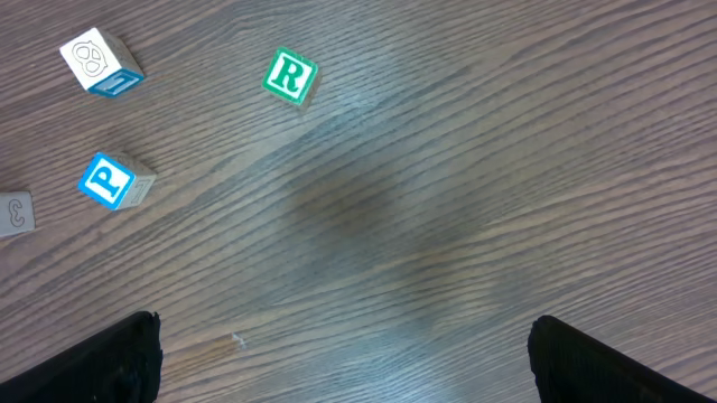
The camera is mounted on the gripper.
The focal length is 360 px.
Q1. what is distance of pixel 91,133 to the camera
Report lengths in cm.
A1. 26.9 cm

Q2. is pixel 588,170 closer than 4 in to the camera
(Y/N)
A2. N

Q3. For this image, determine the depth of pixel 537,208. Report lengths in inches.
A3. 11.1 in

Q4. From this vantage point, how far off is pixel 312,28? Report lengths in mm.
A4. 265 mm

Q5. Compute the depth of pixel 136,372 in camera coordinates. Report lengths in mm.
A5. 78 mm

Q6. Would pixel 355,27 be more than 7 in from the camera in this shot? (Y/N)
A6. Y

